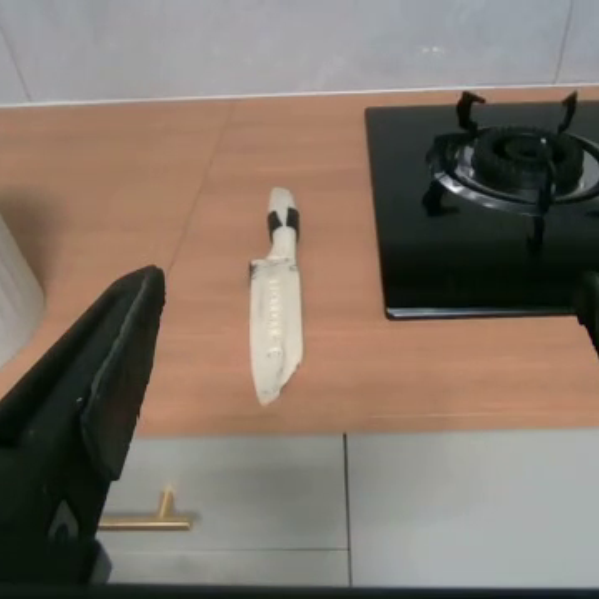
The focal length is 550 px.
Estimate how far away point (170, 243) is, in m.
0.52
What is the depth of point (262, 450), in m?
0.42
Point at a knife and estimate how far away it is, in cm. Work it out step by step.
Position in the image: (275, 272)
Edges: (252, 297), (300, 297)
Span in pixels = 300 − 252 = 48 px
Real span ≈ 3.9 cm
Depth = focal length × real span / span in pixels = 550 × 3.9 / 48 = 44.7 cm
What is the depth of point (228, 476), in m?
0.44
